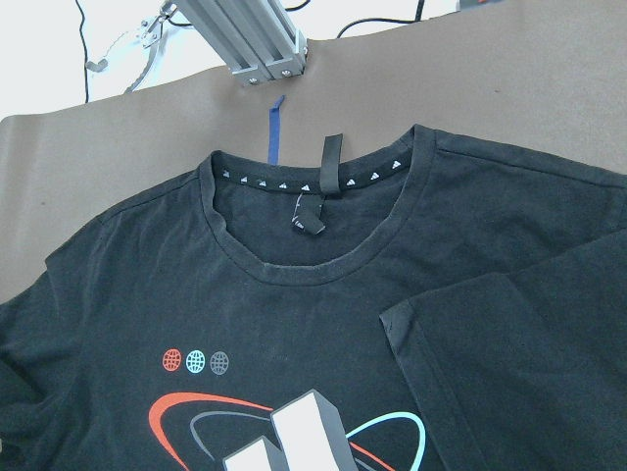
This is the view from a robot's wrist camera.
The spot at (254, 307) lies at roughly 36.1 cm from the camera.
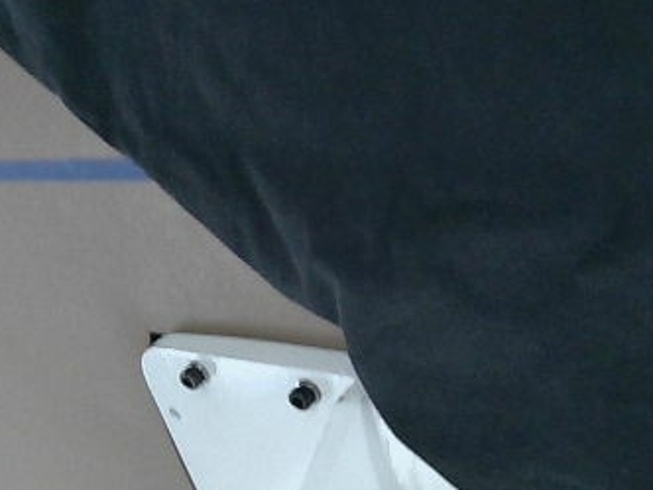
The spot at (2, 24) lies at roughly 35.3 cm from the camera.
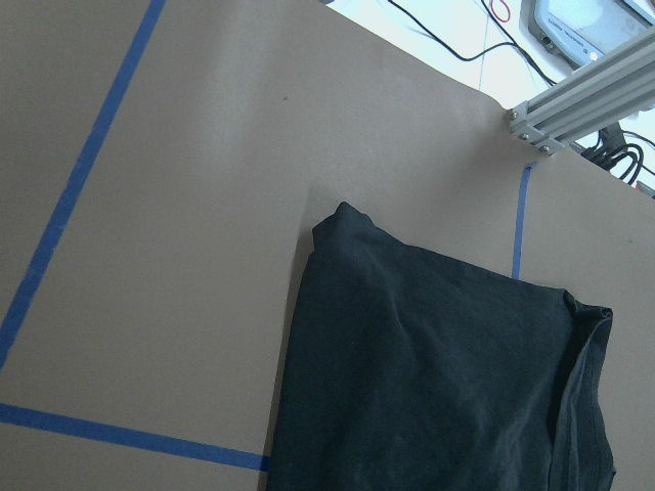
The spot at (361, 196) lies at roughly 42.6 cm from the camera.
